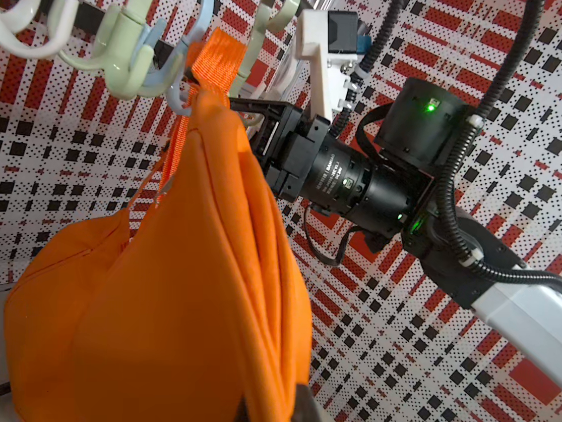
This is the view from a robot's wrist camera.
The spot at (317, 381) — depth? Approx. 803 mm
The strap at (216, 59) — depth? Approx. 252 mm
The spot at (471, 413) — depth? Approx. 647 mm
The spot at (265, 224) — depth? Approx. 94 mm
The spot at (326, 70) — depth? Approx. 282 mm
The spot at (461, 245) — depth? Approx. 264 mm
